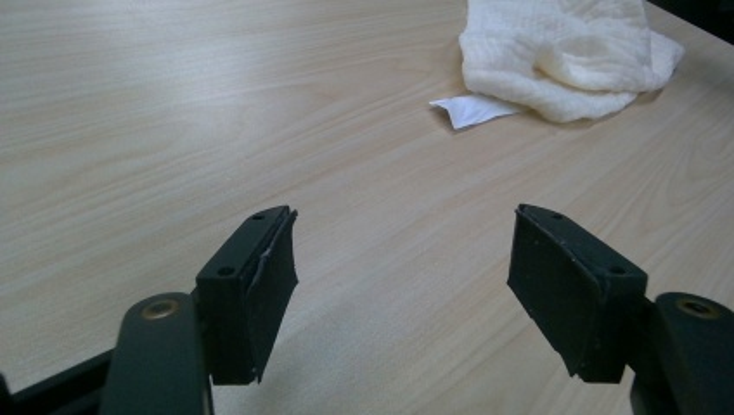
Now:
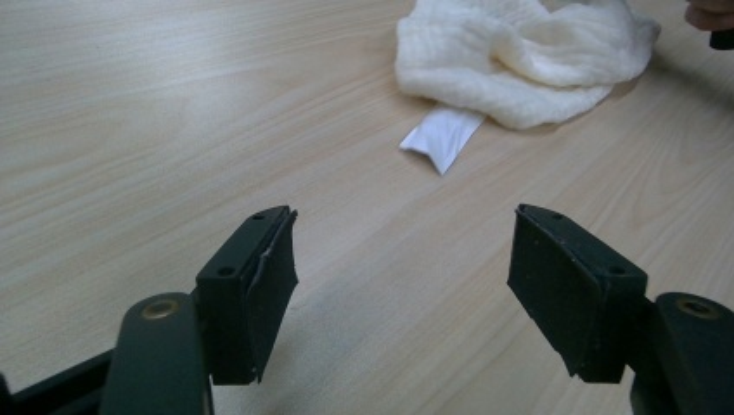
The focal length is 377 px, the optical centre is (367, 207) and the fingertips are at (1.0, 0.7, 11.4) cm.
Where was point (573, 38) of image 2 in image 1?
[606, 50]
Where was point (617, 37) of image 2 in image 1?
[642, 54]
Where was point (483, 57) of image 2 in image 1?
[529, 66]
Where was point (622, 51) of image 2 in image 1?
[646, 65]
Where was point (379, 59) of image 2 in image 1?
[412, 78]
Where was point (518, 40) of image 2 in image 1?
[558, 52]
